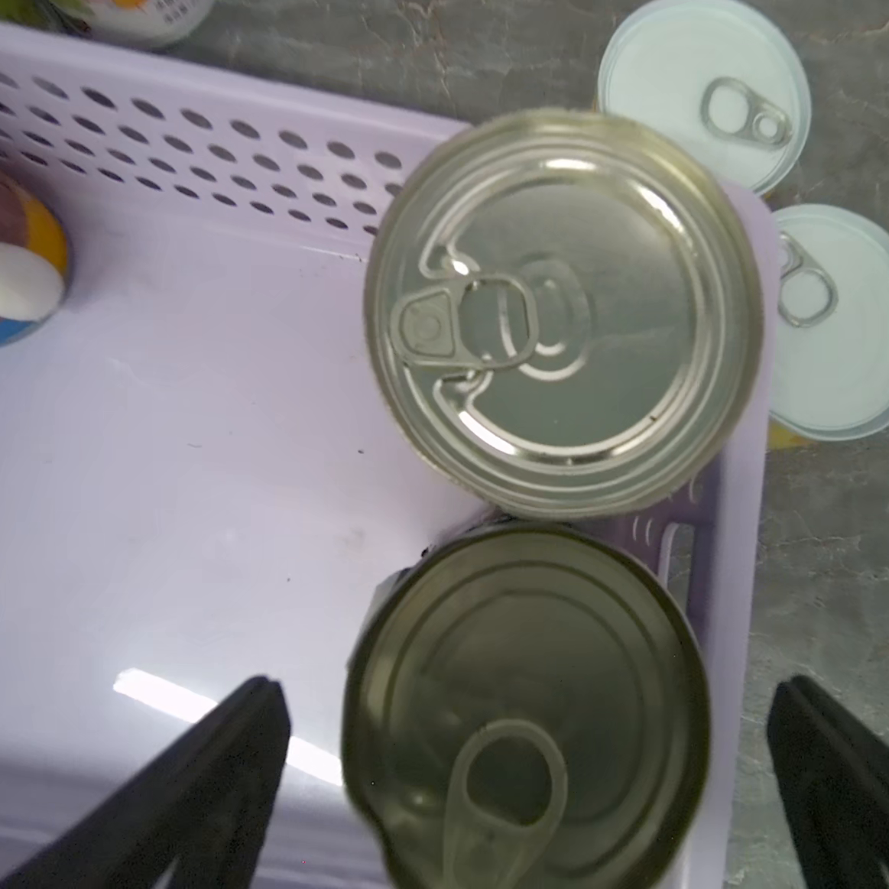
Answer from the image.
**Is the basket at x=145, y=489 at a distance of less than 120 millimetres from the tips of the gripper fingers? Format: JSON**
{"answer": false}

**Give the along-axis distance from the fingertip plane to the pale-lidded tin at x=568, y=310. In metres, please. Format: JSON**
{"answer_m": 0.044}

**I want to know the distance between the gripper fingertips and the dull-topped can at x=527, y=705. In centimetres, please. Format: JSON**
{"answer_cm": 0.6}

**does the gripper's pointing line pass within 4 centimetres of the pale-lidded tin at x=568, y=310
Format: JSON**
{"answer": false}

